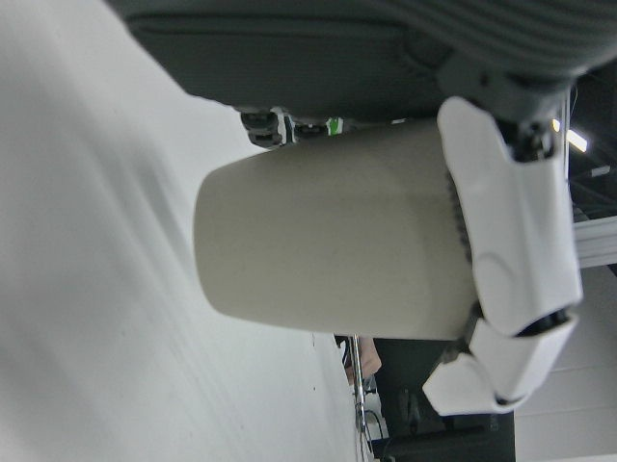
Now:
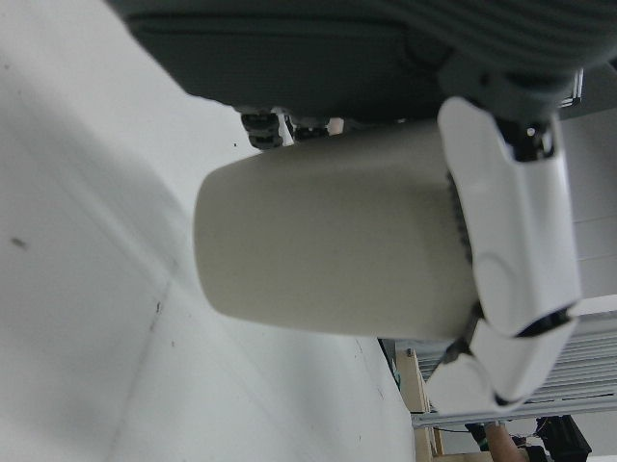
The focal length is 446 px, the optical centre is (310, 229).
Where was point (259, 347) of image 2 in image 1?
out of view
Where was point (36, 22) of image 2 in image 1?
[246, 369]
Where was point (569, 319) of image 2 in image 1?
on the gripper
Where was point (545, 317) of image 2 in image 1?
on the gripper
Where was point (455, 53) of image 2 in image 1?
on the gripper
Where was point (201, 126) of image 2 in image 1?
[300, 378]
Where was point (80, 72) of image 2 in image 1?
[259, 388]
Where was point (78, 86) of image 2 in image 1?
[259, 400]
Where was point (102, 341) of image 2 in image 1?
out of view
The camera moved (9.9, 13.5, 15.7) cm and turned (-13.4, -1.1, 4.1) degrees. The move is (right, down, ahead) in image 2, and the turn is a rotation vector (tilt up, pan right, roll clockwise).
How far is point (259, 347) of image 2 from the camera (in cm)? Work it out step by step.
In image 1: out of view, so can't triangulate
Estimated depth: about 40.3 cm
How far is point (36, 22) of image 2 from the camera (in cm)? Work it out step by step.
In image 1: (246, 369)
Lens distortion: small
With the camera's turn undone = (246, 369) rotated by (13.4, 1.1, -4.1) degrees = (263, 264)
Parallax in y = 264 - 22 = 242 px
Pixels from centre = 264 - 229 = 35 px
Depth = (focal length * move down - pixels from centre * move ahead) / parallax = (446 * 13.5 - 35 * 15.7) / 242 = (6021 - 549.5) / 242 = 5471.5 / 242 = 22.6 cm
